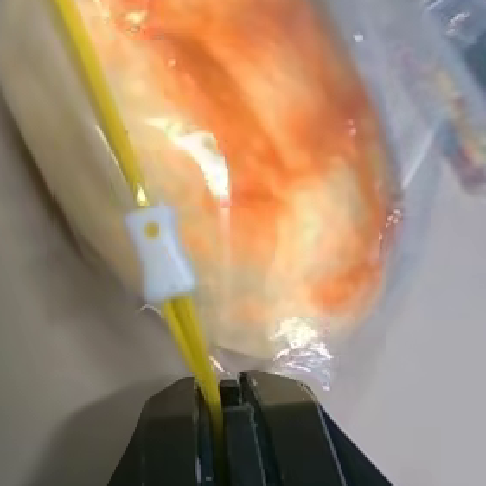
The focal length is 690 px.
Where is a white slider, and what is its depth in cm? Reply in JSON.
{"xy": [166, 267], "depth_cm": 9.0}
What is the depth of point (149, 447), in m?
0.079
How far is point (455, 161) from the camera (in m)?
0.331
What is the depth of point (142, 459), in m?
0.078
